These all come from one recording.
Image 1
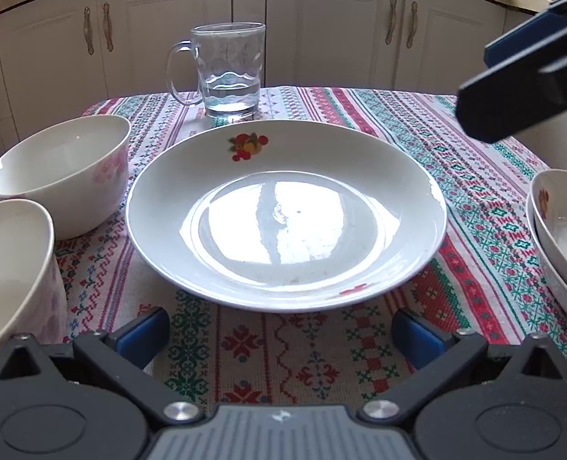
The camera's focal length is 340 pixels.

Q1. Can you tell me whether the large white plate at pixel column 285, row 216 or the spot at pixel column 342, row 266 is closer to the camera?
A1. spot at pixel column 342, row 266

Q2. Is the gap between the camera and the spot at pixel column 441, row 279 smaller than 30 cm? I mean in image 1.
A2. Yes

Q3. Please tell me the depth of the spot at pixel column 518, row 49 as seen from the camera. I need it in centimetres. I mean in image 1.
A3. 13.0

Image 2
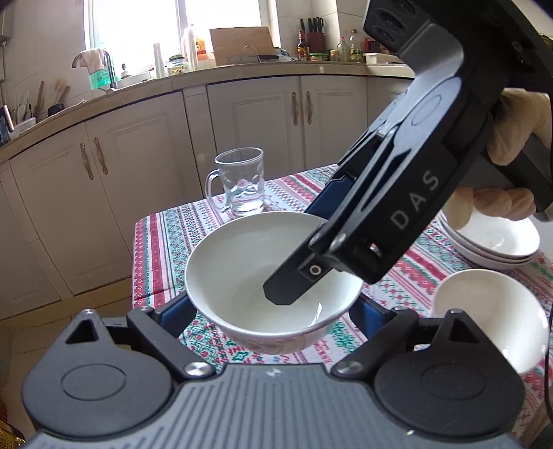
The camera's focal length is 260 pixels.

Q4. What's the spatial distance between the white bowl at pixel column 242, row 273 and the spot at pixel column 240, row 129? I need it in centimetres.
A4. 86.1

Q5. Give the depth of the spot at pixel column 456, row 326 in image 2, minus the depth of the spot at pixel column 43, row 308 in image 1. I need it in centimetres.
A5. -3.2

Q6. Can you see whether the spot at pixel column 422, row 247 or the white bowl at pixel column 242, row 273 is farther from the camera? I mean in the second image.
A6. spot at pixel column 422, row 247

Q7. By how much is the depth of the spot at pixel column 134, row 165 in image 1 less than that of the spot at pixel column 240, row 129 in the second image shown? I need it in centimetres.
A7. 65.7

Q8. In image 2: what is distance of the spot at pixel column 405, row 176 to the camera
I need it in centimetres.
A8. 6.3

